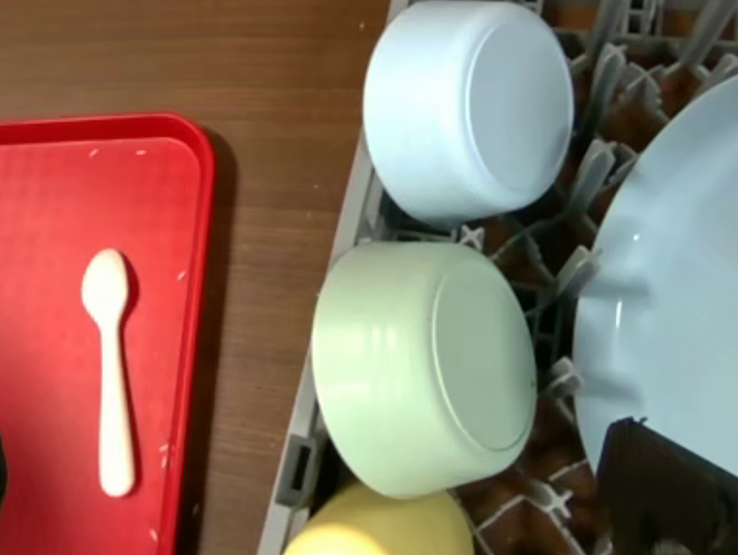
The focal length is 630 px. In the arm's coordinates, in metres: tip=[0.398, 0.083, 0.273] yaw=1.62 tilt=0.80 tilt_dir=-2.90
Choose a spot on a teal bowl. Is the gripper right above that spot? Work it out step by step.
Teal bowl: at (424, 364)
Where the gripper would land: (385, 448)
Error right in the image ≈ 0.017 m
Error up in the image ≈ 0.030 m
Image right, in the arm's axes = (cos(yaw), sin(yaw)) = (cos(1.62), sin(1.62)) = (-0.049, 0.999)
Image up, in the arm's axes = (-sin(yaw), cos(yaw)) = (-0.999, -0.049)
Move = error right · image right + error up · image up = 0.017 · (-0.049, 0.999) + 0.030 · (-0.999, -0.049) = (-0.031, 0.016) m
Goal = tip + move = (0.398, 0.083) + (-0.031, 0.016) = (0.367, 0.099) m
Length of the move = √((-0.031)² + 0.016²) = 0.035 m
Lined up (within 0.02 m)? 0.035 ≥ 0.02, so no
